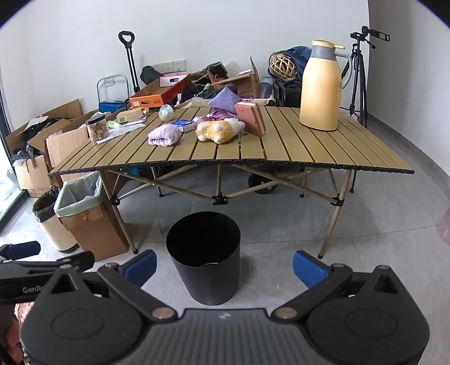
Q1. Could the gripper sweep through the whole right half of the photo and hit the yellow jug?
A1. Yes.

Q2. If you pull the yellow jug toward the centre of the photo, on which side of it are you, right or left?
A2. Left.

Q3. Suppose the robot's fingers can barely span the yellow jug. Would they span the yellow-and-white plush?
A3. Yes.

